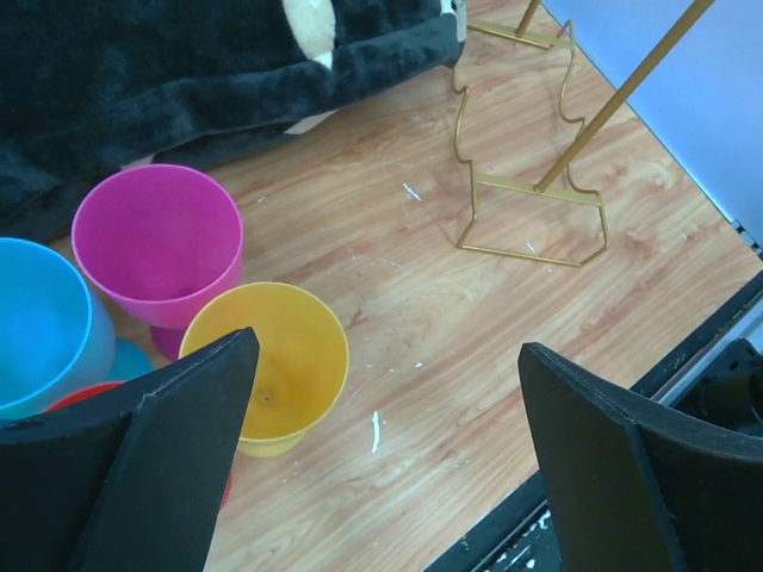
(1) How far must I push the gripper forward so the fingertips line up with the yellow bowl at (303, 364) in cm?
Solution: 7.9 cm.
(2) Does reaching the yellow bowl at (303, 364) mean moving the hand left or right?
Solution: Left.
